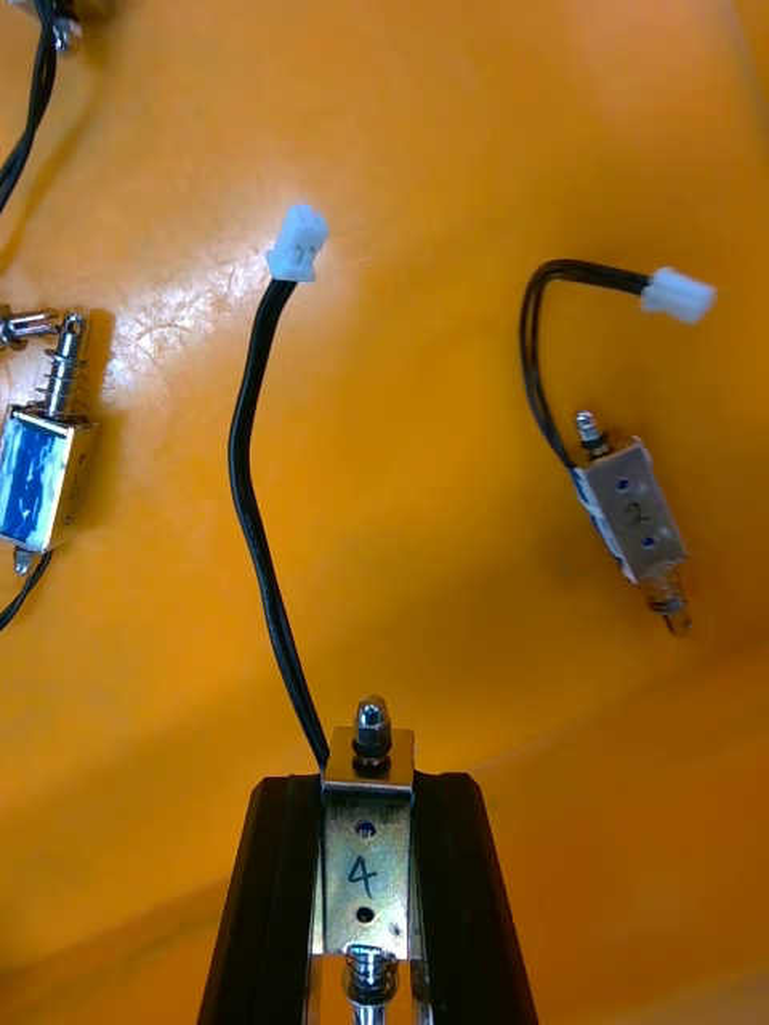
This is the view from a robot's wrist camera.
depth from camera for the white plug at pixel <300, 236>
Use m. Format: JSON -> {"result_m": 0.131}
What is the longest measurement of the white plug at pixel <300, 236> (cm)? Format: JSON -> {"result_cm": 1.6}
